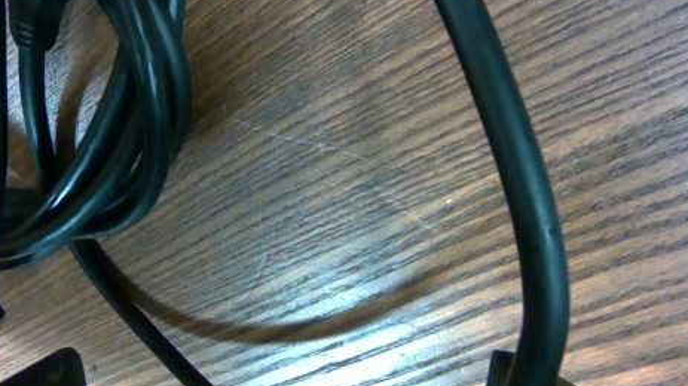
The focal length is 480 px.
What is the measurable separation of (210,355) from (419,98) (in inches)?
3.84

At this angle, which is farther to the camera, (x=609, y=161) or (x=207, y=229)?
(x=207, y=229)

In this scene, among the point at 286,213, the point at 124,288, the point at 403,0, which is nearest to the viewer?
the point at 403,0

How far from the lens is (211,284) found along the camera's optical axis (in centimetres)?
13.2

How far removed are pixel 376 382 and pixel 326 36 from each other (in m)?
0.090

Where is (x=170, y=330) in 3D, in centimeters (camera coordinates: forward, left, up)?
(14.2, 5.3, -4.2)

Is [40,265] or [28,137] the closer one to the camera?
[28,137]

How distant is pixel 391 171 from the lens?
108 millimetres

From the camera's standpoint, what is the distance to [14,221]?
4.56 inches

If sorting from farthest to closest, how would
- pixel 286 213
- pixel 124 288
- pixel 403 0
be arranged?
1. pixel 124 288
2. pixel 286 213
3. pixel 403 0

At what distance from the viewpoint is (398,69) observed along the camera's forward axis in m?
0.100

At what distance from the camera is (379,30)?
0.098 metres

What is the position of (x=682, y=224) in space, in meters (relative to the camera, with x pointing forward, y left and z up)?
(0.099, -0.065, -0.006)

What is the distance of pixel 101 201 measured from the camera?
0.106 meters

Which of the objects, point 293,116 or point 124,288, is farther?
point 124,288

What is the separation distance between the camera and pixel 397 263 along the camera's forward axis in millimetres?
116

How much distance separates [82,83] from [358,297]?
0.090 metres

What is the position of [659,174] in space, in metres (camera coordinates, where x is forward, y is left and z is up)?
(0.097, -0.059, 0.003)

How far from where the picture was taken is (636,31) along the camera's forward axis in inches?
3.52

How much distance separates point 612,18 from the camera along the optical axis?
89 millimetres

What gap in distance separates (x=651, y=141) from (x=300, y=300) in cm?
8.4

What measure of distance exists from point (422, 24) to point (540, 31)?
21mm

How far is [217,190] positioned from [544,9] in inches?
3.19
